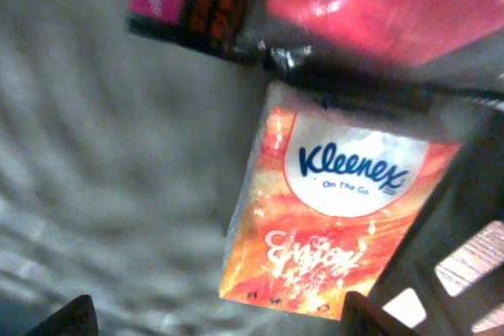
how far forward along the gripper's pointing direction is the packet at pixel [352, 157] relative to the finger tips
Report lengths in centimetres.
1.7 centimetres

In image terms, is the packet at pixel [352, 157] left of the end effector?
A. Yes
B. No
B. No

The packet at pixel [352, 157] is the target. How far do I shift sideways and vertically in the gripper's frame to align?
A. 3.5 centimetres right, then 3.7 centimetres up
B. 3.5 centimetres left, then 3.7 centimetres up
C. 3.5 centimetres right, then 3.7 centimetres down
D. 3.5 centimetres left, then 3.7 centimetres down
A. 3.5 centimetres right, then 3.7 centimetres up

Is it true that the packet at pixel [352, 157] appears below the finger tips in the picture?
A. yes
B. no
B. no

